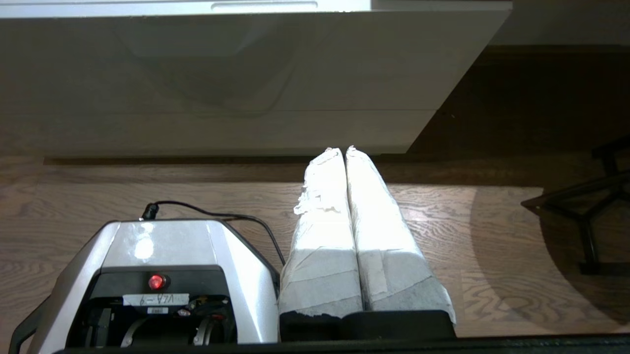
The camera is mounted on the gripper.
How far away does the point at x=483, y=149 sit from the point where this was shot in centimetres?
Answer: 93.9 cm
Work out how far the point at x=222, y=253 is from the camera's viewpoint. (Unit: centimetres)
Answer: 61.9 cm
I need to know: is the point at x=9, y=269 nearer the camera than the point at x=203, y=309 is? Answer yes or no.
Answer: no
Is the point at x=108, y=324 nearer to the camera than the point at x=427, y=196, or the other way round?
Answer: the point at x=108, y=324
How far is the point at x=490, y=225 from where the picture was taken in centimetres?
Answer: 88.2 cm
